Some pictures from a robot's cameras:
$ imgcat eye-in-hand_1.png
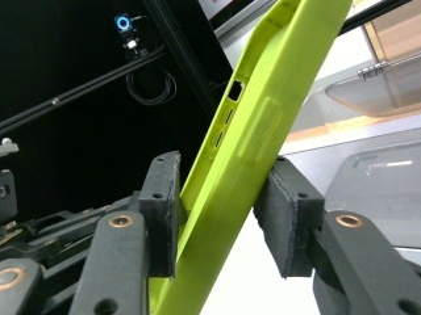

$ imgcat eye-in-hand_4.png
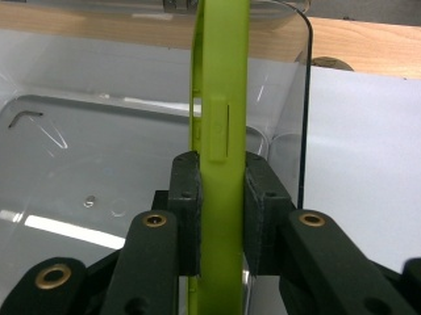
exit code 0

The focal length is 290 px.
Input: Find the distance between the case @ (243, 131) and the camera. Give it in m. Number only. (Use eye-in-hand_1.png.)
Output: 0.104
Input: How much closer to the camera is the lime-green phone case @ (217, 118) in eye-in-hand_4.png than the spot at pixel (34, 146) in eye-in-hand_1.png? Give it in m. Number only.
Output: 1.053
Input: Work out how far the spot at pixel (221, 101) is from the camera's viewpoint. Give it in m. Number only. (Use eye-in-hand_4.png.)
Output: 0.073
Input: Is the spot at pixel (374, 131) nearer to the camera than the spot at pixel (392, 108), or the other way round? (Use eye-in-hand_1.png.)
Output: spot at pixel (392, 108)
